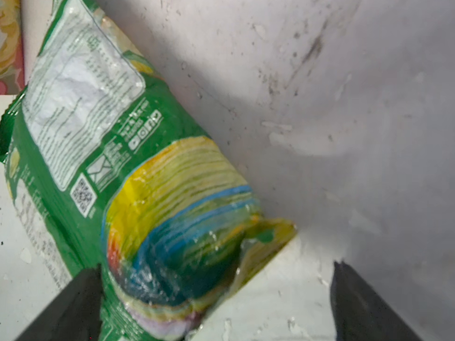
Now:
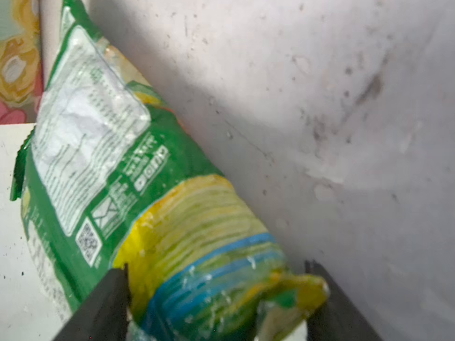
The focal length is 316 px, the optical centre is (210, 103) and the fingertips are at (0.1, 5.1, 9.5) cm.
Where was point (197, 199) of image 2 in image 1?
[189, 157]
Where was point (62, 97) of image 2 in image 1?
[58, 62]
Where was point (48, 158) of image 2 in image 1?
[42, 120]
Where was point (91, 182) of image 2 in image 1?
[85, 142]
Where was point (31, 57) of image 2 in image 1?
[12, 30]
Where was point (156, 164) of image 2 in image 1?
[149, 126]
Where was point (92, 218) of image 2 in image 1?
[86, 174]
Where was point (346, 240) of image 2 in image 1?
[293, 176]
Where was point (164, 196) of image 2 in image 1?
[157, 154]
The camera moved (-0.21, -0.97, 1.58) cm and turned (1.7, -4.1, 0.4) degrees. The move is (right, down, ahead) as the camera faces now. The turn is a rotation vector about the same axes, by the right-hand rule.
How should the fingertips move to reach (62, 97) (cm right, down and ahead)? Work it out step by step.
In image 1: (58, 62)
Lens distortion: small, but non-square pixels can throw off triangulation
Depth ≈ 11.8 cm
Right of the camera = (x − centre x) × depth / focal length = (62 − 210) × 11.8 / 316 = -5.5 cm
Down from the camera = (y − centre y) × depth / focal length = (97 − 103) × 11.8 / 316 = -0.2 cm
Offset = (right, down, depth) − fingertips = (-5.5, -0.2, 11.8) − (0.1, 5.1, 9.5) = (-5.6, -5.3, 2.3) cm
If I closed now, would that point be between the fingertips? no
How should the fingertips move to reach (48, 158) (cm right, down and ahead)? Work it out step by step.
In image 1: (42, 120)
Lens distortion: small, but non-square pixels can throw off triangulation
Depth ≈ 11.8 cm
Right of the camera ≈ -6.1 cm
Down from the camera ≈ 1.9 cm
Offset = (right, down, depth) − fingertips = (-6.1, 1.9, 11.8) − (0.1, 5.1, 9.5) = (-6.2, -3.2, 2.3) cm
If I closed now, would that point be between the fingertips? no
